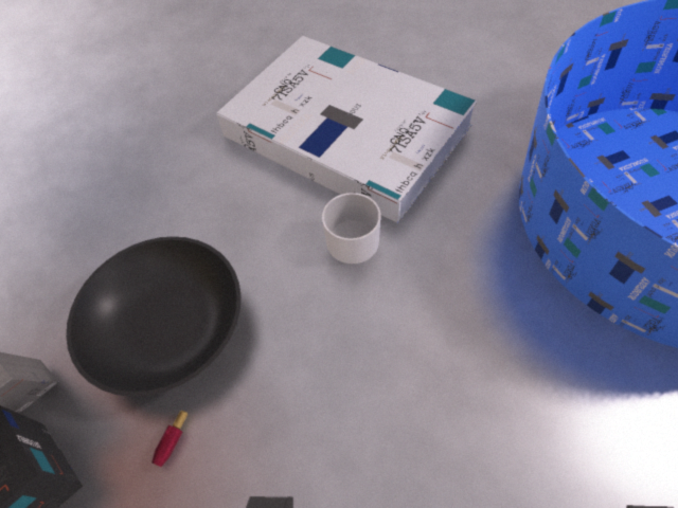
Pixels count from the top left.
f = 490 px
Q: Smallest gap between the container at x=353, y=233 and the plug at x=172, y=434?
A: 0.148 m.
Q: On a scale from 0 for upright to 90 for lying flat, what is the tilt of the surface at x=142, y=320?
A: 90°.
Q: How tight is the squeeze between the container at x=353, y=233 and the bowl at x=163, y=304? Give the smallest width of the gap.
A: 0.069 m.
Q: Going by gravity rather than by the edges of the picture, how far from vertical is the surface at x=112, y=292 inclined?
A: 44°.
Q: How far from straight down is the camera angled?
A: 32°.
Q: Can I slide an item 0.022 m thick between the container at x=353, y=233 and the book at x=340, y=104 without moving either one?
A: No.
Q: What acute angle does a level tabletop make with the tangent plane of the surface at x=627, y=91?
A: 85°.
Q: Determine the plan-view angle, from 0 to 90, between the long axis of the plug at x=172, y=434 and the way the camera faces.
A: 25°.
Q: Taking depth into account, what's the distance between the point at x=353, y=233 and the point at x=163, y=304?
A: 0.150 m.
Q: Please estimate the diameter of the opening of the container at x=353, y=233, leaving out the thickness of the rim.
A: 0.039 m.
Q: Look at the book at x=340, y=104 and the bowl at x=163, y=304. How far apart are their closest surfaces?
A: 0.106 m.
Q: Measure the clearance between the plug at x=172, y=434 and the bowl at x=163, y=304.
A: 0.017 m.
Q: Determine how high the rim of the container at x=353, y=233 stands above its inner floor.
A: 0.031 m.
